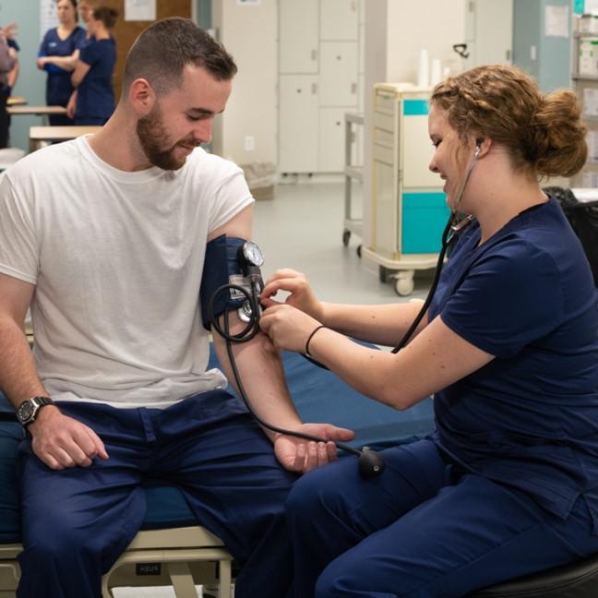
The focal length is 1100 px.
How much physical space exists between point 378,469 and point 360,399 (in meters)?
0.59

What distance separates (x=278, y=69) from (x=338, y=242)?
3276mm

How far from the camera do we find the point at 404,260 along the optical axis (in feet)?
17.9

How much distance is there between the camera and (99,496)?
5.88ft

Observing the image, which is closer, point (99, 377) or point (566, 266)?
point (566, 266)

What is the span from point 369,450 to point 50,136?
492 centimetres

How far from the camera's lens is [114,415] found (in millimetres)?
1949

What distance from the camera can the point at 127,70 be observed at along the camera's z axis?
6.65ft

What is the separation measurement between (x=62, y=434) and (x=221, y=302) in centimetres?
40

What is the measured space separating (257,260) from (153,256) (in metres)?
0.19

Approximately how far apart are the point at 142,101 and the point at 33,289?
0.40m

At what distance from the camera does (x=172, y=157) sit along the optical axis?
199 cm

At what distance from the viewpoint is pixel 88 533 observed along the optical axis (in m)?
1.71

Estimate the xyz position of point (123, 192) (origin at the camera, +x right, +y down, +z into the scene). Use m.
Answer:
(-0.32, -0.19, 2.01)

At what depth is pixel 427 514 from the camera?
165cm

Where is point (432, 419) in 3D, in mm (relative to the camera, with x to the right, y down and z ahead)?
(269, 243, 2229)

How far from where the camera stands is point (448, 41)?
5.64 meters

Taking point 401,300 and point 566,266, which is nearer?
point 566,266

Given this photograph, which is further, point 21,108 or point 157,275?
point 21,108

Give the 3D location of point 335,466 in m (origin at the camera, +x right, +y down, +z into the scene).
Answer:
(0.06, 0.27, 1.79)

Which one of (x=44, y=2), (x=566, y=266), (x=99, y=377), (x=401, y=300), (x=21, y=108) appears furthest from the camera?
(x=44, y=2)

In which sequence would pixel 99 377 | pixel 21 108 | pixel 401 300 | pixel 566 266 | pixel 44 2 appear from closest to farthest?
pixel 566 266, pixel 99 377, pixel 401 300, pixel 21 108, pixel 44 2

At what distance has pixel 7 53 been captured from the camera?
8.16 m
